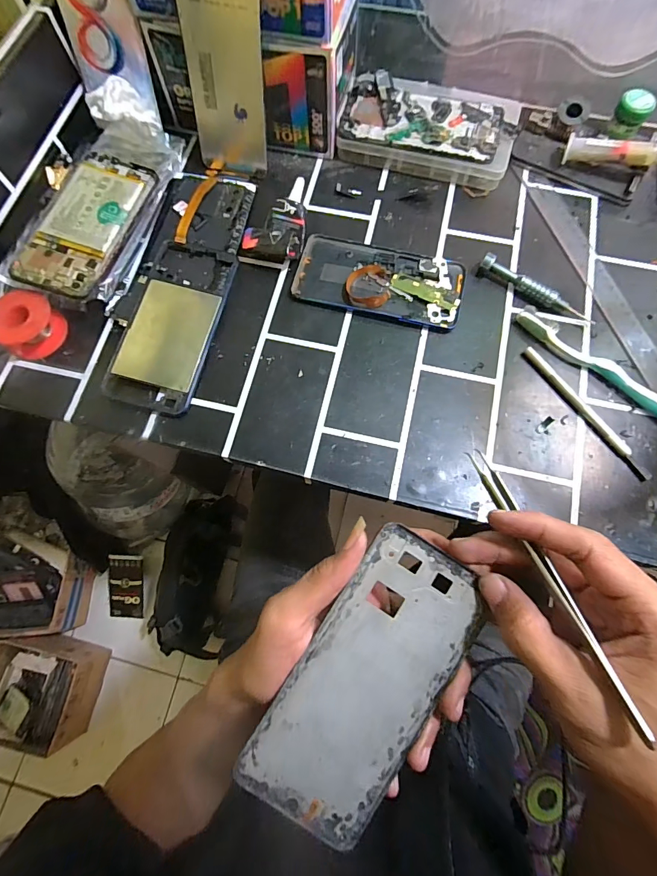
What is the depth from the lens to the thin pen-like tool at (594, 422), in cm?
33.5
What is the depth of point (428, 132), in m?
0.397
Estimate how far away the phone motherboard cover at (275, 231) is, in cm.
38.3
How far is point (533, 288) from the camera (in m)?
0.358
